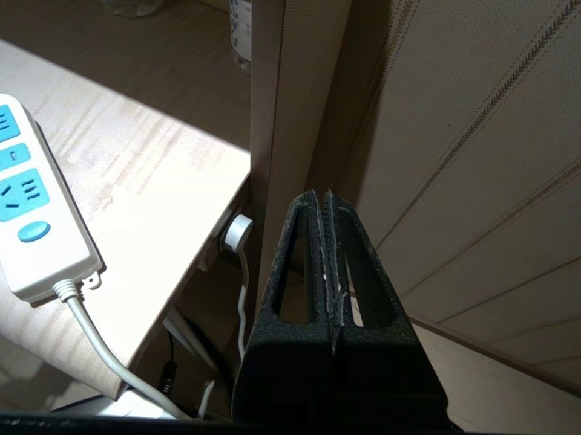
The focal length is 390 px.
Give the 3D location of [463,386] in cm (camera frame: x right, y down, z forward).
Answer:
(46.4, 45.5, 106.2)

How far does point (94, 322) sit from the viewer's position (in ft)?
0.893

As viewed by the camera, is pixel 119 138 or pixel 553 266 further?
pixel 553 266

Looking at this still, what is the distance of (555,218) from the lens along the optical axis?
1.880 feet

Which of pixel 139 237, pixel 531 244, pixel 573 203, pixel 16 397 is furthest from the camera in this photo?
pixel 16 397

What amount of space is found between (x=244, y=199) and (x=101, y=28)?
244 millimetres

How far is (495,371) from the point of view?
108.0 cm

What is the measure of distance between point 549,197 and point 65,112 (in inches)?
23.57

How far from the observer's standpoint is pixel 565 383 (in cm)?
104.7

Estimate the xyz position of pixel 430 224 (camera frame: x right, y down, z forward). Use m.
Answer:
(0.253, 0.013, 0.723)

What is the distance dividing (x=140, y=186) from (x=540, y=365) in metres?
1.124

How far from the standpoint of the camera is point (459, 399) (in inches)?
41.19

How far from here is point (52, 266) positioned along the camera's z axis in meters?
0.260

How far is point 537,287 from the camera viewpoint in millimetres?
743

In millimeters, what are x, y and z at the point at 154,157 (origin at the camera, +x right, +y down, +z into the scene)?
(-117, -52, 336)

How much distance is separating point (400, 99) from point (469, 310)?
64.2 centimetres

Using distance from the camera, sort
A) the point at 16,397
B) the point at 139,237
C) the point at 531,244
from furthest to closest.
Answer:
1. the point at 16,397
2. the point at 531,244
3. the point at 139,237

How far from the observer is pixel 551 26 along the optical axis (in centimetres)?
37.3

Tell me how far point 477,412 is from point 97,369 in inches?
42.09

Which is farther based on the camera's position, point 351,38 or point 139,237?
point 351,38

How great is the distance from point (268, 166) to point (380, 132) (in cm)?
31.0

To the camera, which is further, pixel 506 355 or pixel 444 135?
pixel 506 355

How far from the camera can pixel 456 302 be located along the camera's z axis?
0.945 metres
